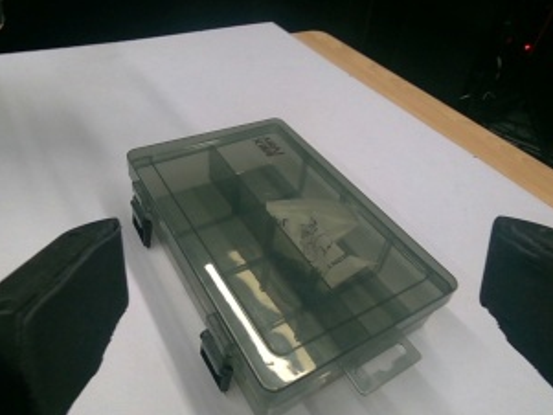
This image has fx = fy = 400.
How far off is the point at x=500, y=292 from whoever took this picture? (in metres)
0.086
Tell me the distance from the camera to the point at x=517, y=281. (in metres)
0.081
dist the point at x=454, y=81 to the point at x=522, y=226? (in metres)
1.628
How far does the point at x=522, y=226 lie from the point of view of this shot? (in metres)
0.083
Distance of the point at x=138, y=180 from the lens? (in metres)
0.271
